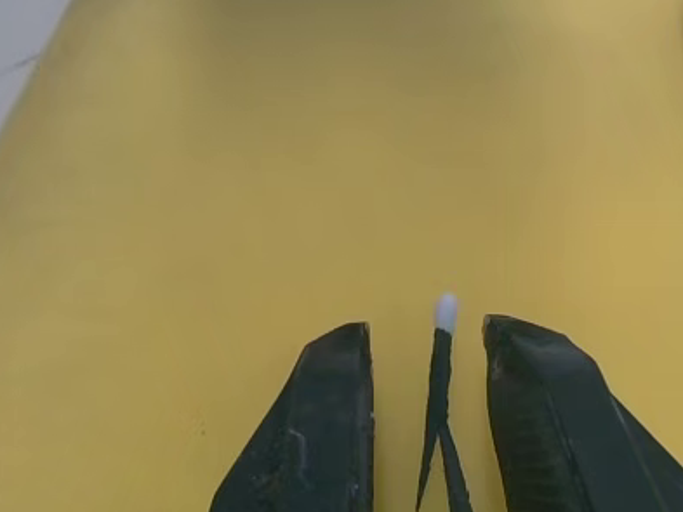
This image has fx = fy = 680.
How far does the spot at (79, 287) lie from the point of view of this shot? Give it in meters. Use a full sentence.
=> The spot at (79, 287) has a depth from the camera of 0.114 m.
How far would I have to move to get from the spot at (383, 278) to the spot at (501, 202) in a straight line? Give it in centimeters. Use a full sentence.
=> The segment joining the spot at (383, 278) and the spot at (501, 202) has a length of 3.0 cm.
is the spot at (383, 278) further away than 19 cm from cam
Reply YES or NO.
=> NO.
